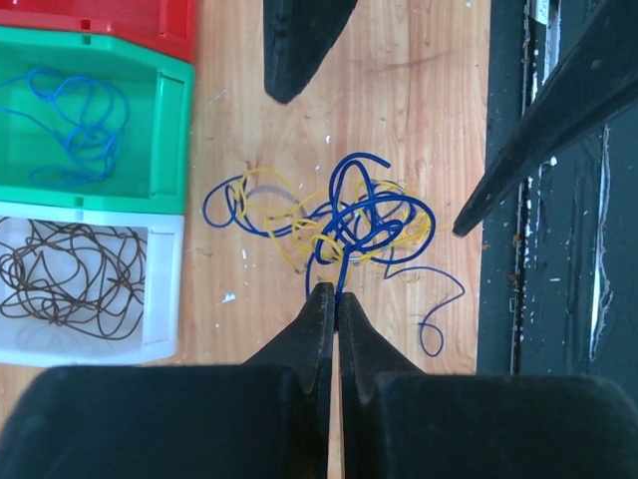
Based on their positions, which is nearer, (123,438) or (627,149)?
(123,438)

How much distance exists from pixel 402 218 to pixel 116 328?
26.9cm

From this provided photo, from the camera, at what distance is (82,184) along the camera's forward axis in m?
0.387

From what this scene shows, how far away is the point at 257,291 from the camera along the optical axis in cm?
39.1

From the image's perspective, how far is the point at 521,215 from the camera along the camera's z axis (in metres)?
0.374

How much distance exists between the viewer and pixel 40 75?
0.368 m

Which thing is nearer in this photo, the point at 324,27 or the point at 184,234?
the point at 324,27

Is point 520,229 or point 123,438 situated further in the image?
point 520,229

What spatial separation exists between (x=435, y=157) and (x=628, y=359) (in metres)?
0.253

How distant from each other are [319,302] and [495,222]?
0.297 meters

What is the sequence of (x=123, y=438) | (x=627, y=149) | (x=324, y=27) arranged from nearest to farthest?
1. (x=123, y=438)
2. (x=324, y=27)
3. (x=627, y=149)

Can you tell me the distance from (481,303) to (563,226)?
99mm

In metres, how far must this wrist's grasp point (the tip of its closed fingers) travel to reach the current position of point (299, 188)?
0.242

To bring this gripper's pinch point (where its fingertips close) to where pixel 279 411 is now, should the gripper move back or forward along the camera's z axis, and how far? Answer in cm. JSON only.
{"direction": "back", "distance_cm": 11.3}

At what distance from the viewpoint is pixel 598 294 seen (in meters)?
0.369

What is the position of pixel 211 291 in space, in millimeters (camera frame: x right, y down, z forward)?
(-96, 47, 394)

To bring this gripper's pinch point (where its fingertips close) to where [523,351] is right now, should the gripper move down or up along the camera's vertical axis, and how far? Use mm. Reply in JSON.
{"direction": "down", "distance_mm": 82}

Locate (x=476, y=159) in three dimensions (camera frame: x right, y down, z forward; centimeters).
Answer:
(13.7, -7.0, 36.9)

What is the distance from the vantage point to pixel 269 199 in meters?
0.384

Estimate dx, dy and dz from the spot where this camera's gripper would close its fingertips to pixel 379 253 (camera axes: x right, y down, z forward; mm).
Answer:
(48, -7, 233)

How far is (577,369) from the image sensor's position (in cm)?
37.6

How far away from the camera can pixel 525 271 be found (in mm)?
376

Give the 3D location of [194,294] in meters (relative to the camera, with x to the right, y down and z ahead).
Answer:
(-0.112, 0.050, 0.395)

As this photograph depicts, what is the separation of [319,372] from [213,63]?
0.359m

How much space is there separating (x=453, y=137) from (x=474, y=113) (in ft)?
0.089

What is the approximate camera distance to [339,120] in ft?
1.228

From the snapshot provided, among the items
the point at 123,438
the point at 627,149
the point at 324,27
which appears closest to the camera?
the point at 123,438
